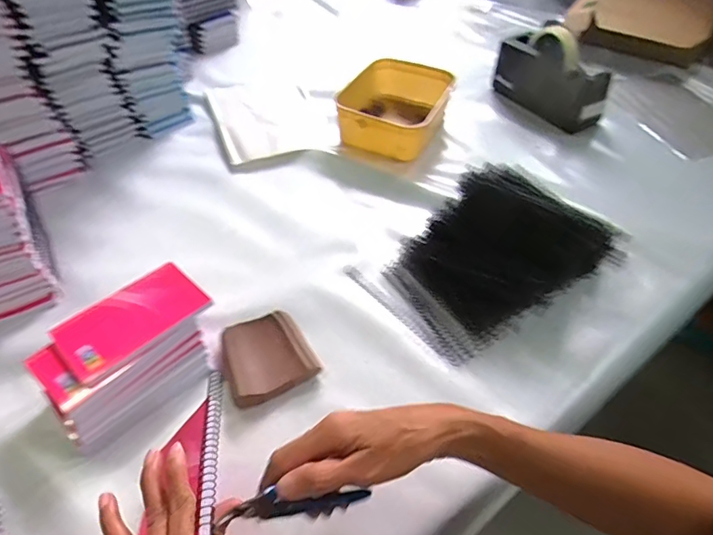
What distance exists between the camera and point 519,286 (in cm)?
49.1

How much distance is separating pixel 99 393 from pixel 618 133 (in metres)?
0.871

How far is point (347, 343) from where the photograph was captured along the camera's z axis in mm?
505

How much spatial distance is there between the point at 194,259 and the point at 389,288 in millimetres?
252

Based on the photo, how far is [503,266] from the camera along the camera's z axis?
51.5cm

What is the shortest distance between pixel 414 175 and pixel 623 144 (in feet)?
1.267

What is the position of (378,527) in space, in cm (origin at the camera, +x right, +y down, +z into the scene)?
(1.8, 21.2, 38.2)

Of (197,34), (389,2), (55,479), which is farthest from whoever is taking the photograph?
(389,2)

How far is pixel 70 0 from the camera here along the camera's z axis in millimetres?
603

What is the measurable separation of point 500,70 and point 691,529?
822mm

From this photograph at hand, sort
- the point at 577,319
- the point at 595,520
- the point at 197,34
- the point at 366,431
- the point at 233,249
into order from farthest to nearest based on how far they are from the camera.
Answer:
the point at 197,34
the point at 233,249
the point at 577,319
the point at 595,520
the point at 366,431

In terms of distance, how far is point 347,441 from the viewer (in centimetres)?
31.6

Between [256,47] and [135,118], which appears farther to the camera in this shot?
[256,47]

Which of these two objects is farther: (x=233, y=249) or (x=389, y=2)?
(x=389, y=2)

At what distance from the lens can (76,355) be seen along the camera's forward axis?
425 millimetres

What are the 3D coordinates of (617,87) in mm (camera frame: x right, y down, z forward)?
(491, -337, 880)

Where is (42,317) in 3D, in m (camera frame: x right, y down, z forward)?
(-0.358, 0.058, 0.533)

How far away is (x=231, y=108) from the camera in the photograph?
0.837 m

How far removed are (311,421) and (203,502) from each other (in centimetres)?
14.9

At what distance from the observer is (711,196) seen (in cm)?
84.8

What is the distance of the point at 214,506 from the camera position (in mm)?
305

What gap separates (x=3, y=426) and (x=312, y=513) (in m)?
0.320

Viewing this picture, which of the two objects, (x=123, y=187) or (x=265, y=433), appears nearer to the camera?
(x=265, y=433)
